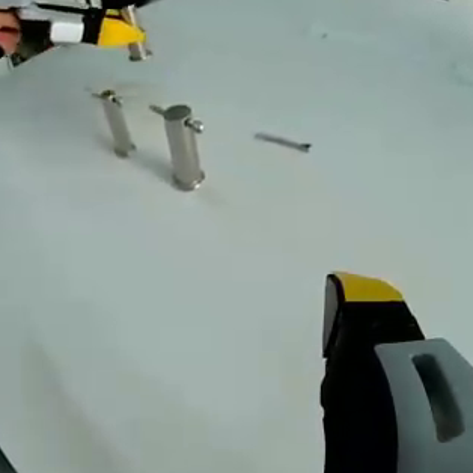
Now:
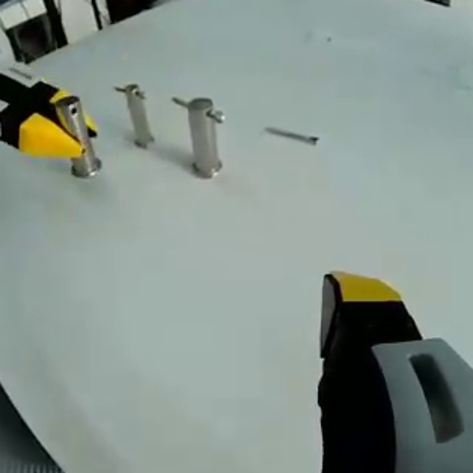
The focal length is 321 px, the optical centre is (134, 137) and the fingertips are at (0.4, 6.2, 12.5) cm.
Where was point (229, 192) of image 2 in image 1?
[215, 202]
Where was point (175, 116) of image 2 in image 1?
[154, 124]
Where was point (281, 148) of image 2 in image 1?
[271, 155]
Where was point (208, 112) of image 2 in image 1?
[186, 121]
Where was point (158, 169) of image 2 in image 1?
[139, 180]
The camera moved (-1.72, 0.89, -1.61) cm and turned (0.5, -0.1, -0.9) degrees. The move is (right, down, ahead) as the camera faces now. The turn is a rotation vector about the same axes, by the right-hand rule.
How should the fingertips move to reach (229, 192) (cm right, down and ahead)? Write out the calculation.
Match in image 1: (215, 202)
Lens distortion: too large to triangulate
Depth by eye ≈ 24.1 cm
Right of the camera ≈ 7.5 cm
Down from the camera ≈ 4.3 cm
From the fingertips = (right, down, depth) - fingertips = (7.5, 4.3, 24.1) - (0.4, 6.2, 12.5) = (7.1, -1.9, 11.6) cm
Between the fingers? no
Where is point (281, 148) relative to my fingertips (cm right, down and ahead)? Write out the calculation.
Match in image 1: (271, 155)
Lens distortion: significant, but it mostly cancels in the depth
Corrected for the turn = (271, 155) rotated by (-0.5, 0.1, 0.9) degrees = (271, 160)
Parallax in y = 160 - 148 = 12 px
Pixels from centre = 160 - 137 = 23 px
Depth = (focal length * move down - pixels from centre * move ahead) / parallax = (321 * 0.89 - 23 * (-1.61)) / 12 = (285.69 - (-37.03)) / 12 = 322.72 / 12 = 26.9 cm
Right of the camera ≈ 13.3 cm
Down from the camera ≈ 1.1 cm
From the fingertips = (right, down, depth) - fingertips = (13.3, 1.1, 26.9) - (0.4, 6.2, 12.5) = (12.9, -5.1, 14.4) cm
Between the fingers? no
